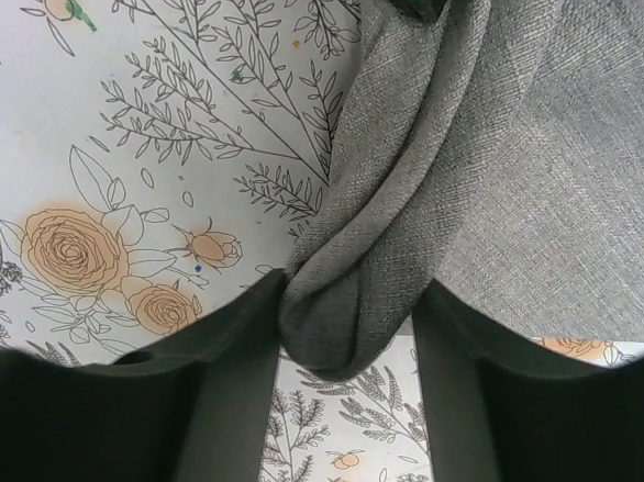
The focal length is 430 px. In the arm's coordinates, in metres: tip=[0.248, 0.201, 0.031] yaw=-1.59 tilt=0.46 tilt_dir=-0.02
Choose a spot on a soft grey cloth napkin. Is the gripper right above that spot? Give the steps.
Soft grey cloth napkin: at (517, 155)
Spot straight below the gripper: (348, 278)
Error right in the picture ≈ 0.058 m
Error up in the picture ≈ 0.040 m
Picture right, in the arm's axes = (cos(yaw), sin(yaw)) = (cos(-1.59), sin(-1.59)) = (-0.019, -1.000)
Picture up, in the arm's axes = (-sin(yaw), cos(yaw)) = (1.000, -0.019)
Move = error right × picture right + error up × picture up = 0.058 × (-0.019, -1.000) + 0.040 × (1.000, -0.019) = (0.039, -0.059) m
Target = tip + move = (0.248, 0.201) + (0.039, -0.059) = (0.287, 0.142) m
Distance to move = √(0.039² + (-0.059)²) = 0.071 m
Lined up (within 0.02 m)? 0.071 ≥ 0.02, so no
